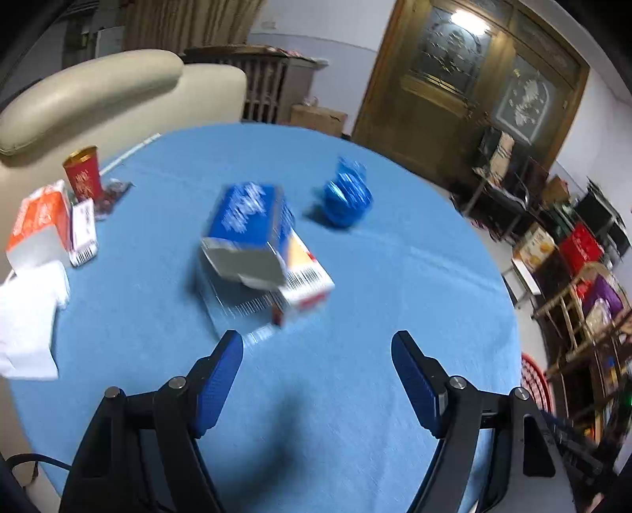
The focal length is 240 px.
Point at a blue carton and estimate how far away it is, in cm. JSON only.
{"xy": [253, 233], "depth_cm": 16.3}
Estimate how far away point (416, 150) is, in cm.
217.5
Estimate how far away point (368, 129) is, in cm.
215.9
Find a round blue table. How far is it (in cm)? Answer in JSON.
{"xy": [395, 284], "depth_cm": 28.1}
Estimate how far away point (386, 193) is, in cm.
43.7
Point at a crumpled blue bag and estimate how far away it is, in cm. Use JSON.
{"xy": [348, 197], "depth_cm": 29.4}
